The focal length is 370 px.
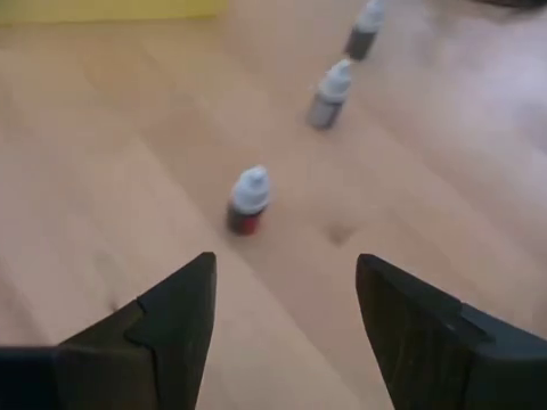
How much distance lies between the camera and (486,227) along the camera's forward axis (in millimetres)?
234

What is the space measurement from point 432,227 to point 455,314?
0.172m

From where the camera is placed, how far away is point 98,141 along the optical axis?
0.215 m

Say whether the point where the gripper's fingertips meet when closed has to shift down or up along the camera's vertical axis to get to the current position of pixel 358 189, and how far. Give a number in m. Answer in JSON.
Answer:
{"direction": "up", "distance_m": 0.027}

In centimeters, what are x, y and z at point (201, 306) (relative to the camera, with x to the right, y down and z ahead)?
(-1.4, 2.0, 7.2)

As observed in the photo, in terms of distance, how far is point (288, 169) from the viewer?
229 mm

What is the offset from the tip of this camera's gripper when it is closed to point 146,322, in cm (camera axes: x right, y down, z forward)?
(-2.7, 0.2, -4.9)

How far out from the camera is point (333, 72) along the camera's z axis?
0.721 feet

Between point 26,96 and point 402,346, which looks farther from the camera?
point 26,96

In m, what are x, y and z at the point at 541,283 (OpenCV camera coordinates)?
(0.157, 0.046, 0.221)

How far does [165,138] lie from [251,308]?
115 millimetres

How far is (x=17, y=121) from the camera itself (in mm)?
212

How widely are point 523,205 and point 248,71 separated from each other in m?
0.208

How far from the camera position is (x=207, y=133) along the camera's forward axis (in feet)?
0.761

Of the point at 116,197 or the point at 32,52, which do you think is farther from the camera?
the point at 32,52

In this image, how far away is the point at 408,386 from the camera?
0.078m

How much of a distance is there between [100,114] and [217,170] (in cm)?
8.2

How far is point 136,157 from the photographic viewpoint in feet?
0.701

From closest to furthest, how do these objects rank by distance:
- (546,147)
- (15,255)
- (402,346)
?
(402,346) < (15,255) < (546,147)

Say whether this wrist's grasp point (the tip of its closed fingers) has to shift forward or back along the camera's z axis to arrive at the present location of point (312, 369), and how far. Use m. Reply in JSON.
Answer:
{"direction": "forward", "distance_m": 0.064}

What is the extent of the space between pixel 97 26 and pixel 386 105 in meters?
0.220

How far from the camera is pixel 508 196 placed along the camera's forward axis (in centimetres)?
25.0

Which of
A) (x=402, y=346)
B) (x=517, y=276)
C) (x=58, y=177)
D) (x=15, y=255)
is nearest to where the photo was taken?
(x=402, y=346)

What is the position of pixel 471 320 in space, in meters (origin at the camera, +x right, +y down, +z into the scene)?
(0.034, 0.020, 0.065)

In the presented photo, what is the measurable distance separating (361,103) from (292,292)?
0.154 m

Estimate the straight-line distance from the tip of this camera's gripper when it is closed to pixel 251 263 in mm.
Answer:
87

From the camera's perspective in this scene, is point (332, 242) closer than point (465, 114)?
Yes
